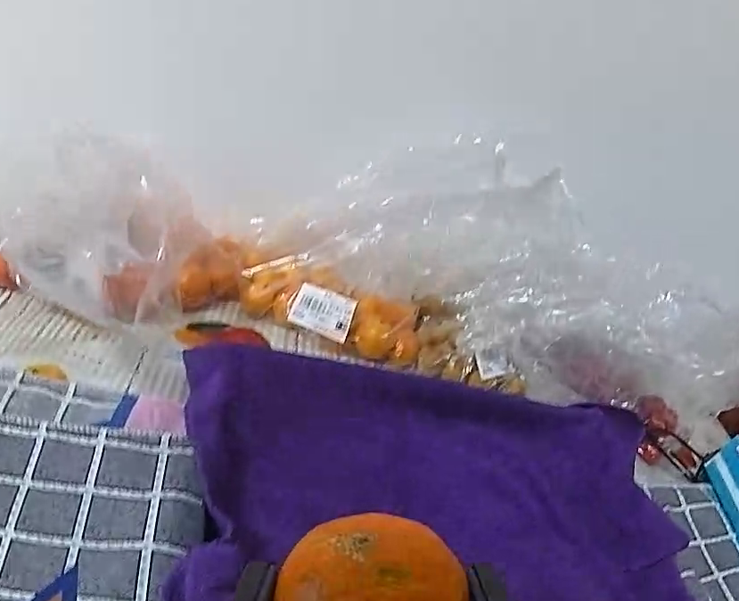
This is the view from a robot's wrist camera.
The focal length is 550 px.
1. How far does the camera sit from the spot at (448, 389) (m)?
0.427 m.
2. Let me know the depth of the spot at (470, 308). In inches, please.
19.9 in.
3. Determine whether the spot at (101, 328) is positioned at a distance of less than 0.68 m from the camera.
Yes.
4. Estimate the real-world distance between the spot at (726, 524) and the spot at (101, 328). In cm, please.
59.5 cm.
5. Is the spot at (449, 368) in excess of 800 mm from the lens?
No.
